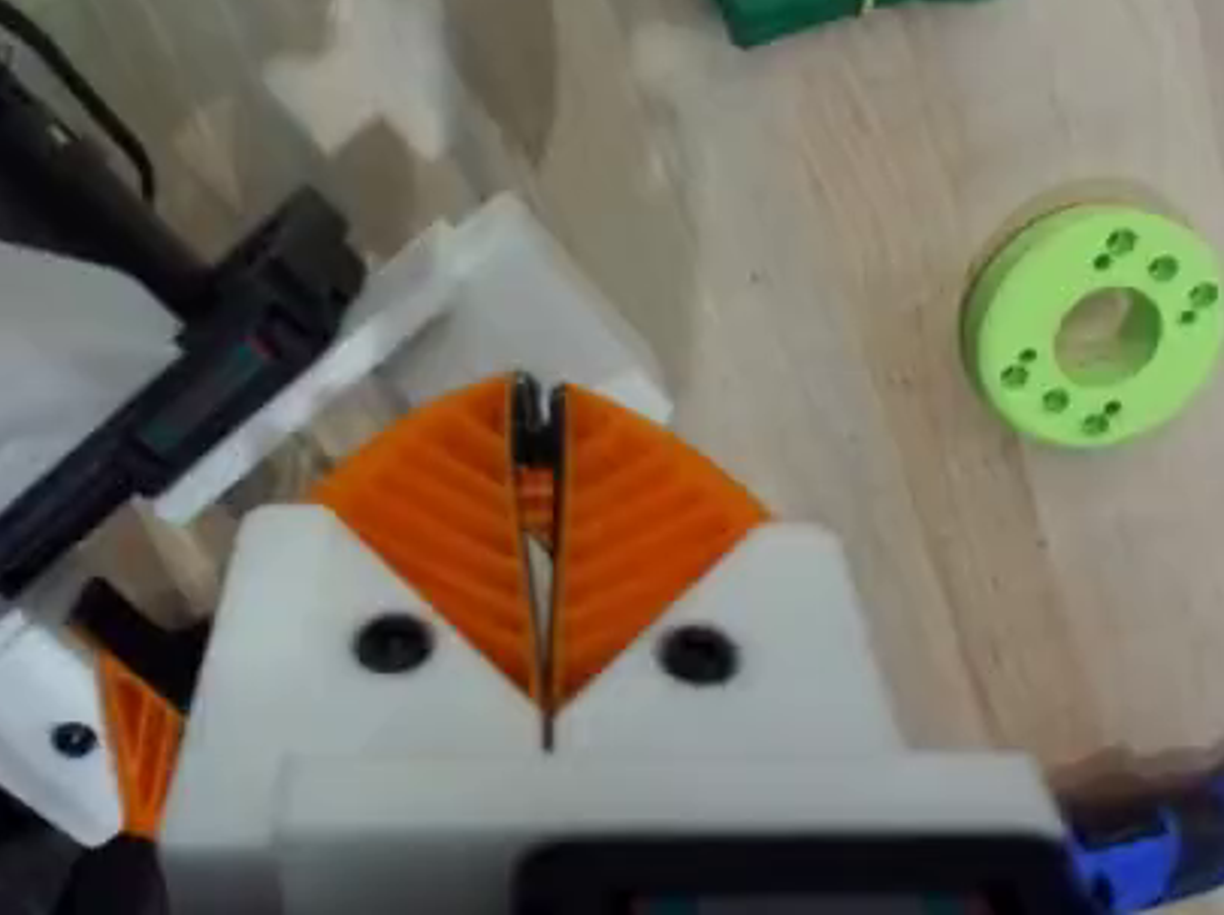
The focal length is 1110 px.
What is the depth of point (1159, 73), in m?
0.376
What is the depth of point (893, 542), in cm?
43.7
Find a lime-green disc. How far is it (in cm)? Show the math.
Position in the image: (1098, 297)
Edges: (967, 294), (1217, 356)
Size in pixels = sqrt((1217 - 967)^2 + (356 - 294)^2) = 258 px
True size: about 9.0 cm
Distance from the camera = focal length * true size / size in pixels = 1110 * 9.0 / 258 = 38.7 cm
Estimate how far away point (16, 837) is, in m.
1.518
